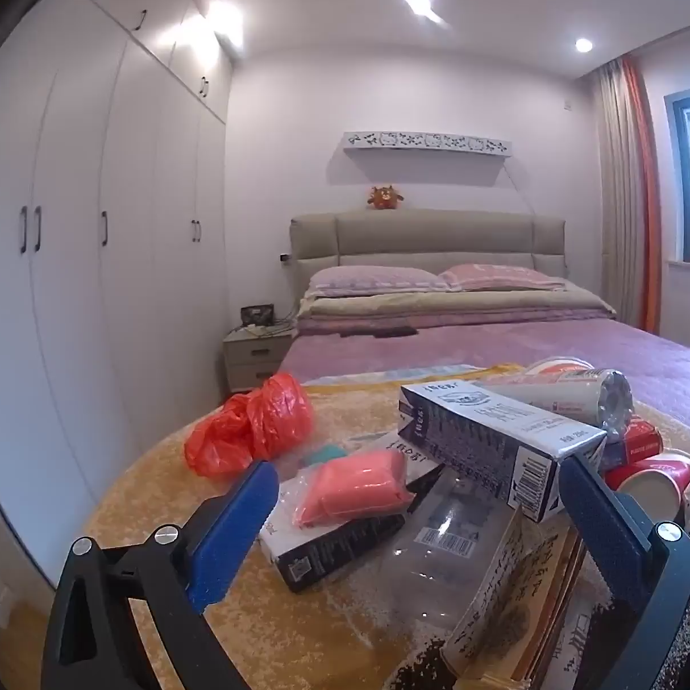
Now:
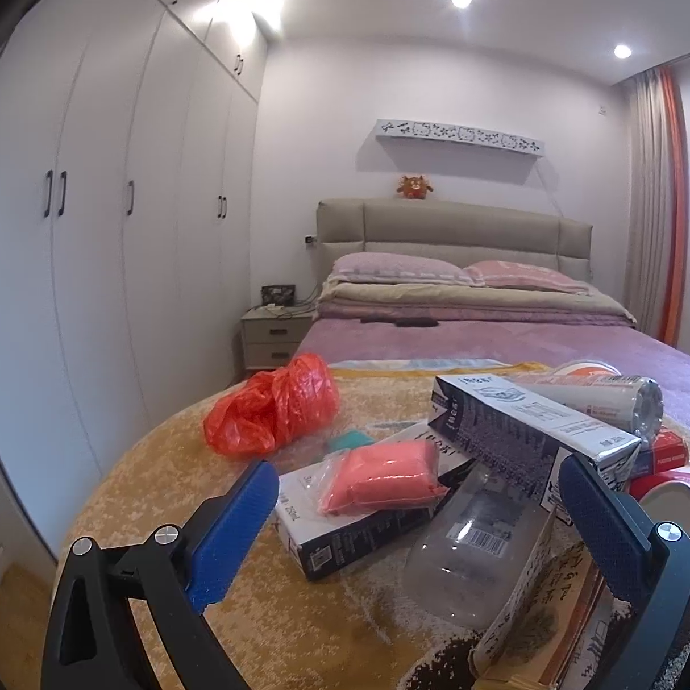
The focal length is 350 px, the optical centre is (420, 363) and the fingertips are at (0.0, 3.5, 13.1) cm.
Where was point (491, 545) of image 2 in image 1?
[458, 547]
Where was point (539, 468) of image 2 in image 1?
[503, 468]
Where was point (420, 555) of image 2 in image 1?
[395, 561]
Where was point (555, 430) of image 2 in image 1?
[515, 430]
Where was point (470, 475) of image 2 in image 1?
[440, 480]
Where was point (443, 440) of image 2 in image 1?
[413, 447]
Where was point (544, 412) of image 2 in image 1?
[507, 413]
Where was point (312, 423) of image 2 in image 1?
[288, 440]
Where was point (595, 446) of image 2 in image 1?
[556, 442]
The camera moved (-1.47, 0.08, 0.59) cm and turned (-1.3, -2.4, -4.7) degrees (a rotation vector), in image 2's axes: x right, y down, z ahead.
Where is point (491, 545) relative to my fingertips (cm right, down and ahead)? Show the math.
Same point in image 1: (458, 547)
Lens distortion: too large to triangulate
Estimated depth ≈ 13.8 cm
Right of the camera ≈ 3.1 cm
Down from the camera ≈ 8.1 cm
From the fingertips = (right, down, depth) − fingertips = (3.1, 8.1, 13.8) − (0.0, 3.5, 13.1) = (3.1, 4.6, 0.7) cm
Between the fingers? no
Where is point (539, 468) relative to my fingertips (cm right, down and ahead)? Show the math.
Same point in image 1: (503, 468)
Lens distortion: too large to triangulate
Estimated depth ≈ 15.9 cm
Right of the camera ≈ 5.8 cm
Down from the camera ≈ 5.1 cm
From the fingertips = (right, down, depth) − fingertips = (5.8, 5.1, 15.9) − (0.0, 3.5, 13.1) = (5.8, 1.6, 2.8) cm
Between the fingers? no
